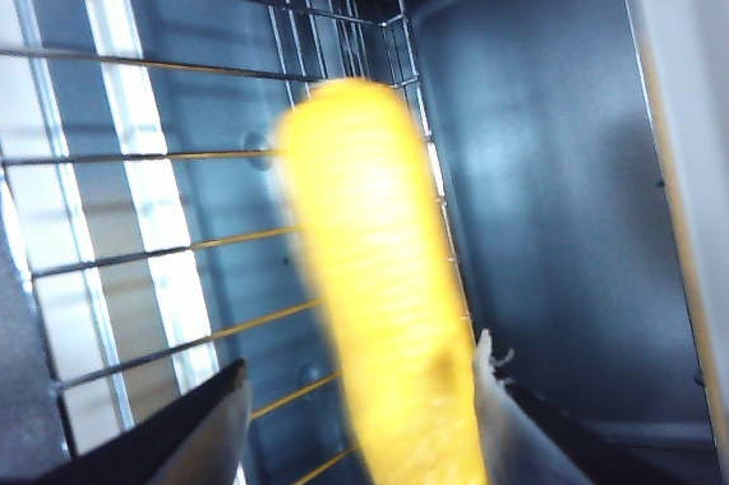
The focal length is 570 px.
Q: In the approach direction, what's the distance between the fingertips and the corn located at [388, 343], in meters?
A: 0.022 m.
